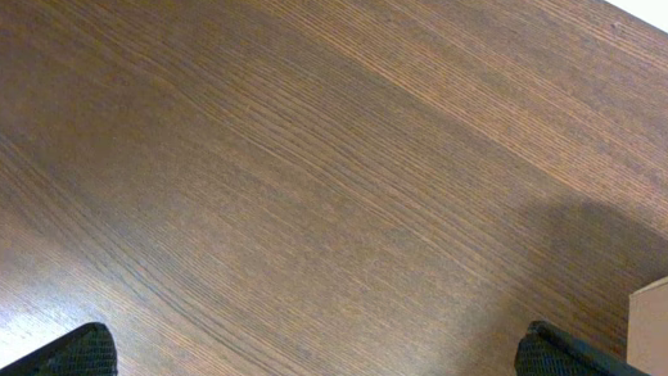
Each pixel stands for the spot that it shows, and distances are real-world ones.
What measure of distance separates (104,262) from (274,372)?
0.589 feet

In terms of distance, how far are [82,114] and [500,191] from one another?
1.232 ft

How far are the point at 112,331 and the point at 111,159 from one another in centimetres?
15.4

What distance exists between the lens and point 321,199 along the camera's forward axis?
0.36 metres

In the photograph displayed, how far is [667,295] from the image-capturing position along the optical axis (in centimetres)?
29.6

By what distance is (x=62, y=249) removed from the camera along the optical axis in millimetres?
368

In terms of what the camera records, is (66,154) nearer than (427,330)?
No

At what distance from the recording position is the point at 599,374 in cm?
6.9

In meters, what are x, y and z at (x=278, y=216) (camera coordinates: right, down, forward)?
(-0.048, 0.025, 0.360)

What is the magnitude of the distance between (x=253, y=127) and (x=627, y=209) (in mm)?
322

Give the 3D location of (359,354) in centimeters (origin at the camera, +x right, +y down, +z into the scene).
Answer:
(2.1, 14.1, 35.1)

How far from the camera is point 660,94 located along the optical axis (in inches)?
13.81

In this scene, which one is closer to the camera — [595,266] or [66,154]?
[595,266]

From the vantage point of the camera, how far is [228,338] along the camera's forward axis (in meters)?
0.36

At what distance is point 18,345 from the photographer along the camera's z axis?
0.36 m

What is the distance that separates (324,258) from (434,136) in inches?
5.52

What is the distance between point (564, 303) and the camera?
1.133 ft

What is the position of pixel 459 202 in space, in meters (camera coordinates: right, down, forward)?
(0.105, 0.012, 0.354)

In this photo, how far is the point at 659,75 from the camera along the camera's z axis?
0.35 m

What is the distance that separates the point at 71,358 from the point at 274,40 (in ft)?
1.09
